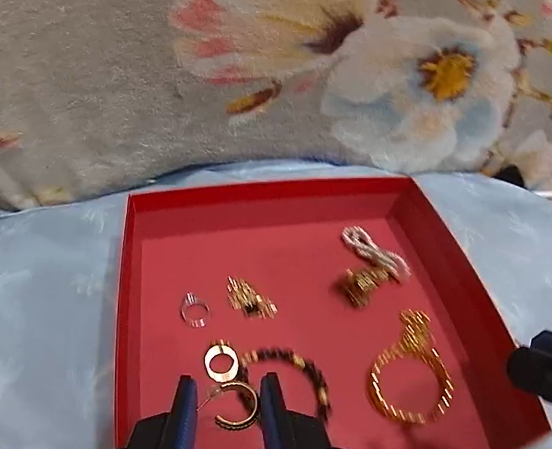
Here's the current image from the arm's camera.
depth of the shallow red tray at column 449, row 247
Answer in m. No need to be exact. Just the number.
0.29
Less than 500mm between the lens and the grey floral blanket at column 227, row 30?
yes
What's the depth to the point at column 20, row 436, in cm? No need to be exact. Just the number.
18
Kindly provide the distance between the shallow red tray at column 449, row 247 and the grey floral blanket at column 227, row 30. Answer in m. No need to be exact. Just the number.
0.25
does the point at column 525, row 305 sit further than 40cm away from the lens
no
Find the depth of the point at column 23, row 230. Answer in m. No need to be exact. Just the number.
0.33
